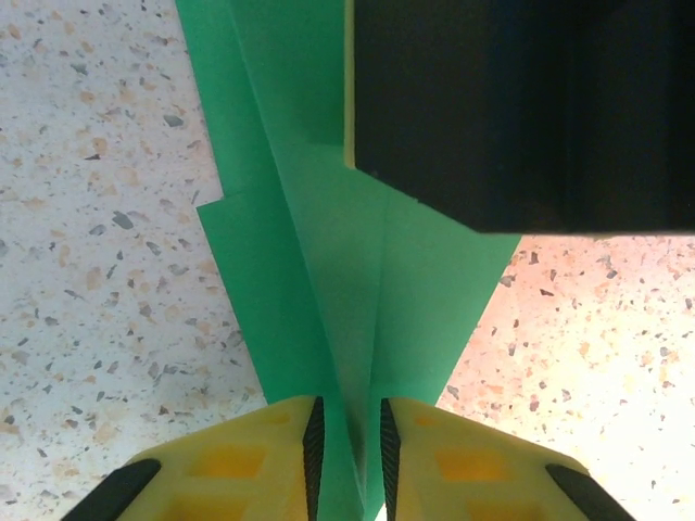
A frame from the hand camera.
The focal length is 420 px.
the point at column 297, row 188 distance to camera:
101 mm
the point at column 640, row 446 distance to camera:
119 mm
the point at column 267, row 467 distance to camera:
63 mm
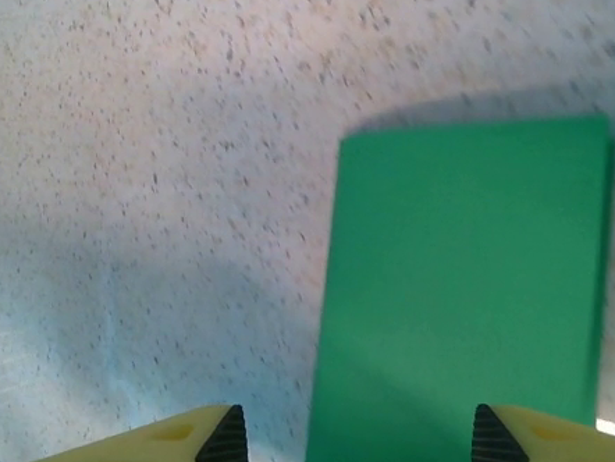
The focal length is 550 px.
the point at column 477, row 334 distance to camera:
169 mm
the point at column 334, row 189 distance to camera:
207 mm
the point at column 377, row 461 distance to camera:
204 mm
